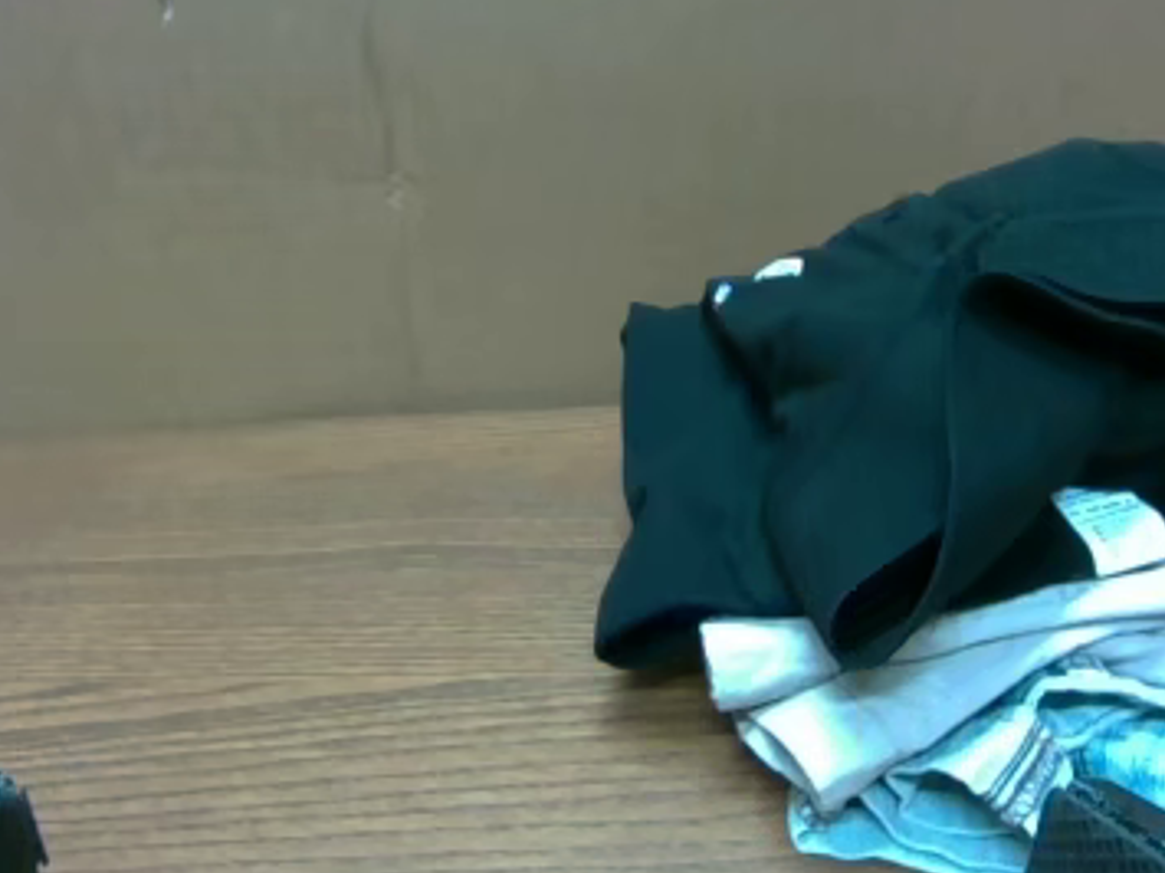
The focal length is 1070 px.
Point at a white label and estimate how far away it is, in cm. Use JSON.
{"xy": [1114, 516], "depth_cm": 31.6}
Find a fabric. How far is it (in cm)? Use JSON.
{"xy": [1041, 336], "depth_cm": 29.7}
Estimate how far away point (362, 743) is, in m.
0.381
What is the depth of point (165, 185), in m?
0.587
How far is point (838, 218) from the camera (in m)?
0.584
